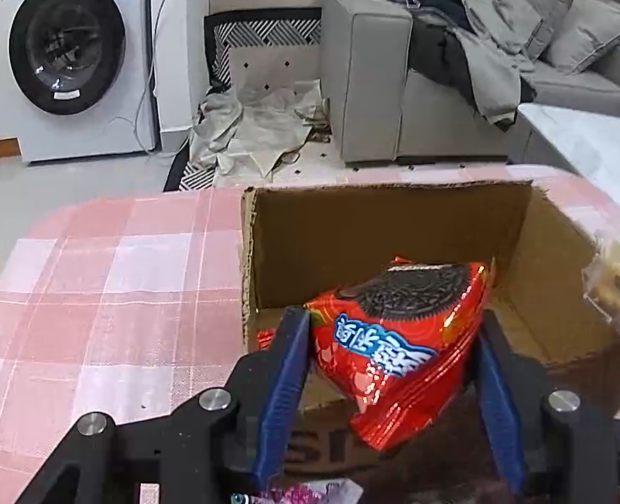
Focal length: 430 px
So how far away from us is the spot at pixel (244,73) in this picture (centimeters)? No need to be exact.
241 centimeters.

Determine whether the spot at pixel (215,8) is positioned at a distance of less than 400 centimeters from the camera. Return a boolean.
true

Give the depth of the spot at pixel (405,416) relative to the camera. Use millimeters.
Depth: 96 millimeters.

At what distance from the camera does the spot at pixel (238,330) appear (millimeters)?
I'd estimate 370 millimeters.

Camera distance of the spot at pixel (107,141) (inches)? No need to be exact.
Roughly 71 inches from the viewpoint.

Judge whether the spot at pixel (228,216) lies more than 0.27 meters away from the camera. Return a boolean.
true

